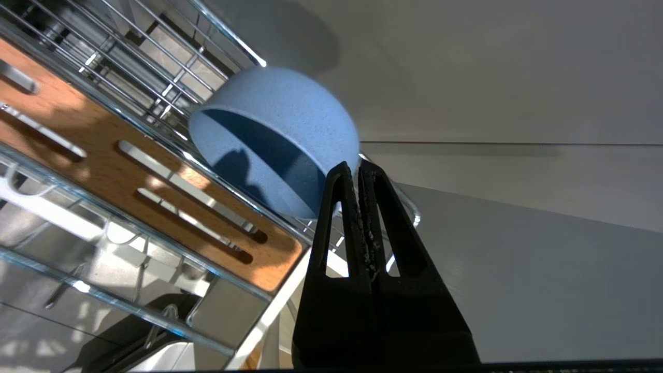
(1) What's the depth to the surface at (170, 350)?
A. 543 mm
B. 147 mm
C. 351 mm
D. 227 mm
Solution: A
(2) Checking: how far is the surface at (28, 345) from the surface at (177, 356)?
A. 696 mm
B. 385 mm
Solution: B
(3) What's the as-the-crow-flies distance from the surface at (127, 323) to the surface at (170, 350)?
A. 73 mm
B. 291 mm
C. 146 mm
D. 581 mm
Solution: B
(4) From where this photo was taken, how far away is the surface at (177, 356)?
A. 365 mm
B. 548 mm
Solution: B
